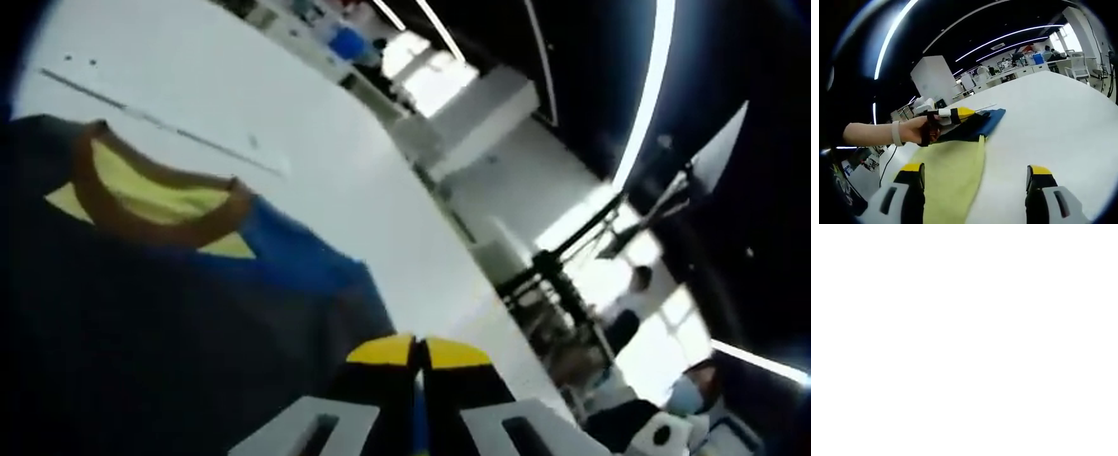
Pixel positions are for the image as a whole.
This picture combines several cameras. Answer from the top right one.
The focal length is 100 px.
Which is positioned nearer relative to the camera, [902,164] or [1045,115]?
[1045,115]

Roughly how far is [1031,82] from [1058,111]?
420 mm

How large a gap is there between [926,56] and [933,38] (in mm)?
745

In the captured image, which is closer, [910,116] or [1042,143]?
[1042,143]

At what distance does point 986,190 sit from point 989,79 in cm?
264.9

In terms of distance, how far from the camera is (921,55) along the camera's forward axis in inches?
94.40

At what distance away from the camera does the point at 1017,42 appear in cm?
431.2

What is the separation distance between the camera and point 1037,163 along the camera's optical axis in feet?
0.367

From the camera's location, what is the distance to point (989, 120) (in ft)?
0.962

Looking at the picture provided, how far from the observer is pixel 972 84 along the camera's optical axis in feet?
7.901

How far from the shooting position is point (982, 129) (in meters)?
0.261

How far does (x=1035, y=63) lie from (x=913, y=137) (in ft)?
8.596

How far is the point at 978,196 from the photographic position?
0.109 m

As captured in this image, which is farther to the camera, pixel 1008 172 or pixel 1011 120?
pixel 1011 120

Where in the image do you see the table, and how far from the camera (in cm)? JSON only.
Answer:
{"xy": [1052, 121], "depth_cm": 16.3}

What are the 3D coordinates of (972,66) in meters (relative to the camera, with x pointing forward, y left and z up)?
(5.746, 0.138, 3.384)

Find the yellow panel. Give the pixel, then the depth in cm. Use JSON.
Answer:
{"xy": [950, 172], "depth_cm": 17.9}

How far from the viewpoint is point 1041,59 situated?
154.6 cm

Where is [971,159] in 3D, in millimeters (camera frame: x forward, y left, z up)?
(193, 6, -83)

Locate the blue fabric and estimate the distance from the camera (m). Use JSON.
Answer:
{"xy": [981, 125], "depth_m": 0.286}
